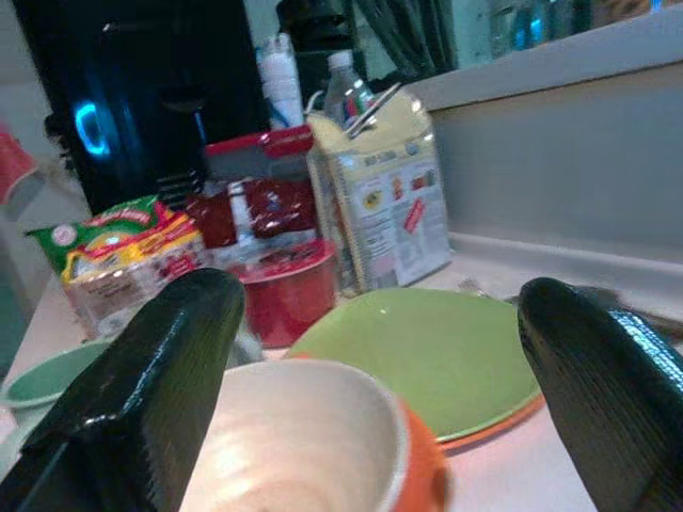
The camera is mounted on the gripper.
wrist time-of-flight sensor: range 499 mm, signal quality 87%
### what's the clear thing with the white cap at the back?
a plastic bottle

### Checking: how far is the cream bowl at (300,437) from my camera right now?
Around 24.3 cm

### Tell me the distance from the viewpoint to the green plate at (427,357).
Around 36.5 cm

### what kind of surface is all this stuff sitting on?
a white countertop

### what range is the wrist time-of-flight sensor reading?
the wrist time-of-flight sensor is reading a range of 499 mm.

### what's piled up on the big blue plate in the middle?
the plate is green, and it's empty

